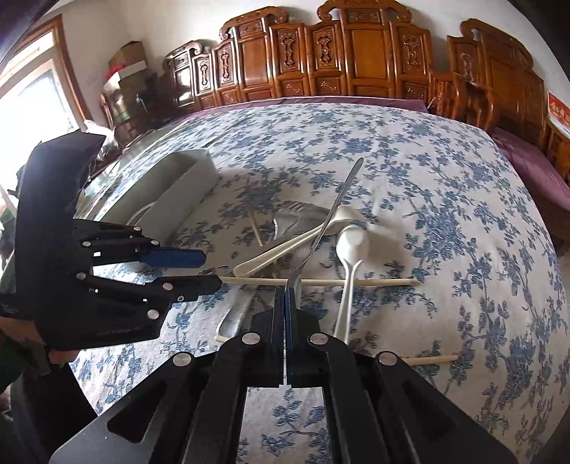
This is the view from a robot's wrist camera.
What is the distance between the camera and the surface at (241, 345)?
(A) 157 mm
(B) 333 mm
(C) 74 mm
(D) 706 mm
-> C
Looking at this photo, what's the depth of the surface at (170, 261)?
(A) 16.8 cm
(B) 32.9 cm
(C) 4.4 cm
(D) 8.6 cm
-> A
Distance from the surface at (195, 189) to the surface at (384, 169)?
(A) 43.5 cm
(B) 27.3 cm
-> B
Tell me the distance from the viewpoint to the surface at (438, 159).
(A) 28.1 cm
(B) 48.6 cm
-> A
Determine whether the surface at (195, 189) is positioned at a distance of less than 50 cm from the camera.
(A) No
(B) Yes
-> B
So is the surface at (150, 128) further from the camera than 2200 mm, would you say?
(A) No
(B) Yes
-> A
